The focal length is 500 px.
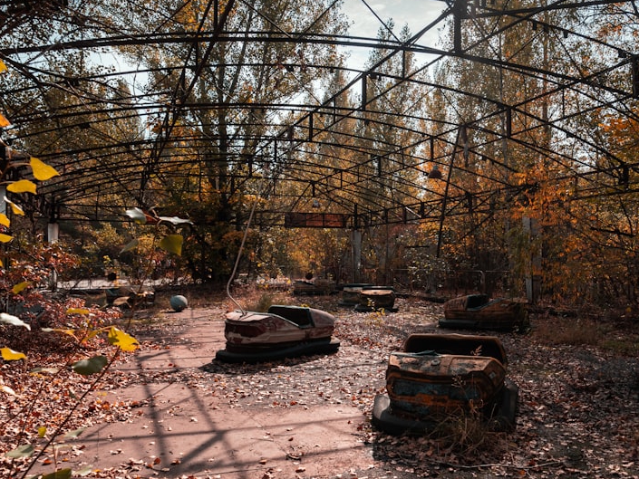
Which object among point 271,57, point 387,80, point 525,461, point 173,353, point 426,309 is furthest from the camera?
point 387,80

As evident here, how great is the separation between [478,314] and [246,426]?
245 inches

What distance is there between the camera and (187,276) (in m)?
22.4

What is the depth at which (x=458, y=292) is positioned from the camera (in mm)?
17485

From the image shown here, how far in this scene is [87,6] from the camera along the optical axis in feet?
25.2

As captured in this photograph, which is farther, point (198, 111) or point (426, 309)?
point (198, 111)

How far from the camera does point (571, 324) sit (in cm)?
892

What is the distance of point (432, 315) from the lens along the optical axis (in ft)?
40.6

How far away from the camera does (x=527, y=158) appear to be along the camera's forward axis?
52.4 feet

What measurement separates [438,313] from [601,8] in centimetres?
758

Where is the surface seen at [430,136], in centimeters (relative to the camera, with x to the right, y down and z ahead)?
(225, -209, 998)

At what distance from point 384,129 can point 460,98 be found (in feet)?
17.2

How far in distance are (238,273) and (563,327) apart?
677 inches

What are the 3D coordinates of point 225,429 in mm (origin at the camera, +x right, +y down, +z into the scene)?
(-848, 1736, 4643)

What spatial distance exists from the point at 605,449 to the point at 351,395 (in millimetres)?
2674

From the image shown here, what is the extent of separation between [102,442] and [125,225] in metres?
24.7

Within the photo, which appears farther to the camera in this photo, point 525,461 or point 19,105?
point 19,105

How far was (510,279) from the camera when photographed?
12.3m

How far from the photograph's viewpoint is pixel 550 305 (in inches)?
471

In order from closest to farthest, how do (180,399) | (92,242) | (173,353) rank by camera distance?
(180,399) → (173,353) → (92,242)

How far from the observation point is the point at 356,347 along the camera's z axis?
28.3ft

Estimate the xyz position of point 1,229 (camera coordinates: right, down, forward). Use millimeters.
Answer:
(-4732, -148, 7910)

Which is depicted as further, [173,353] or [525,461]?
[173,353]
